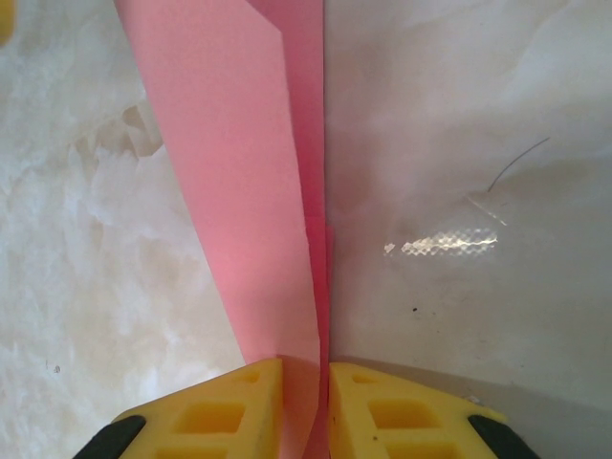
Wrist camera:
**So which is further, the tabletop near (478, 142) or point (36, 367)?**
That would be point (36, 367).

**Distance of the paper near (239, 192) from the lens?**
Maybe 96 mm.

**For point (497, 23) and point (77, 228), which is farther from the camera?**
The farther one is point (77, 228).

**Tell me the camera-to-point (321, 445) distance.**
I'd say 91 mm.

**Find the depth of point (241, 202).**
It's 96 mm away.

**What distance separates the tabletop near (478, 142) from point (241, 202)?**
That's roughly 56 mm.

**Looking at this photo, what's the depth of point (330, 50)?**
The depth is 94 mm.

